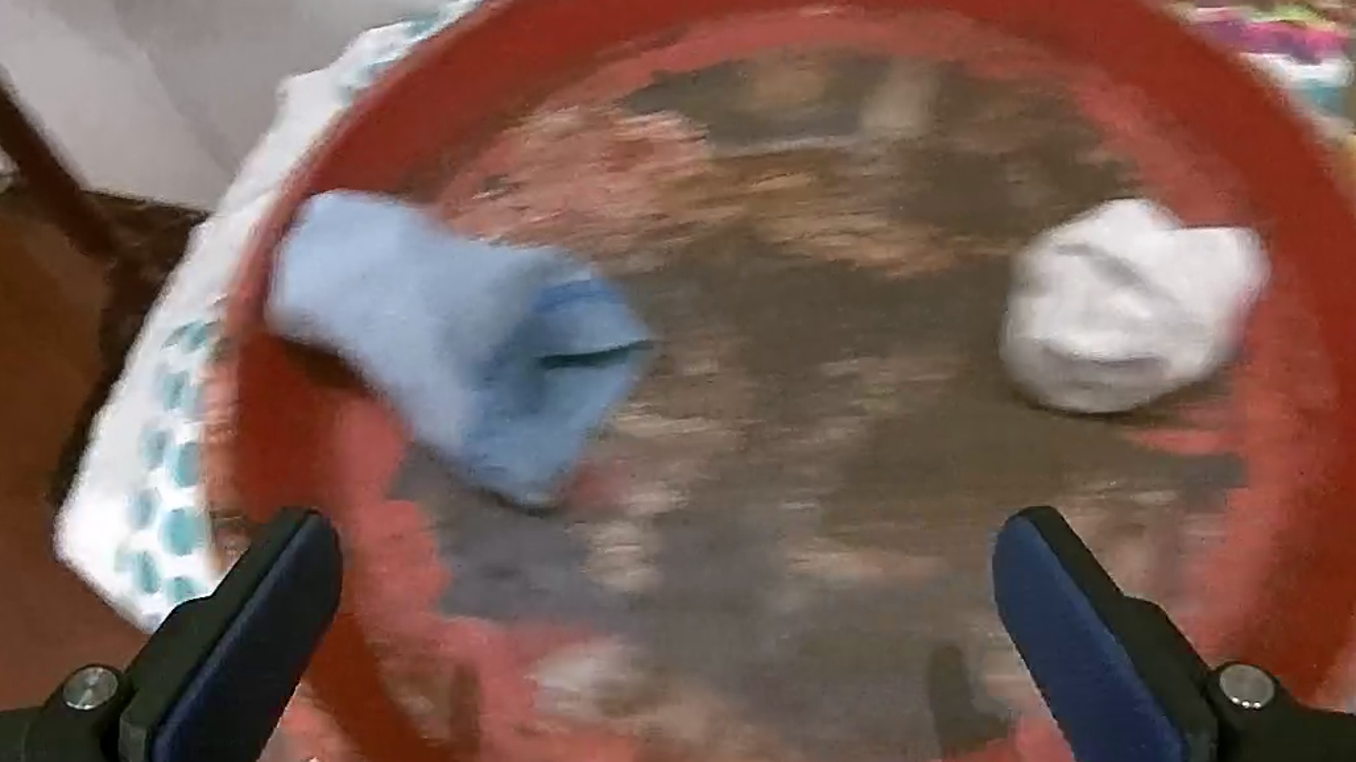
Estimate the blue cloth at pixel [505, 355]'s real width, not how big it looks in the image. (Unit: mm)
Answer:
It's about 48mm across.
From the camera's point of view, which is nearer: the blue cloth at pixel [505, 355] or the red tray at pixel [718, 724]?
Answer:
The red tray.
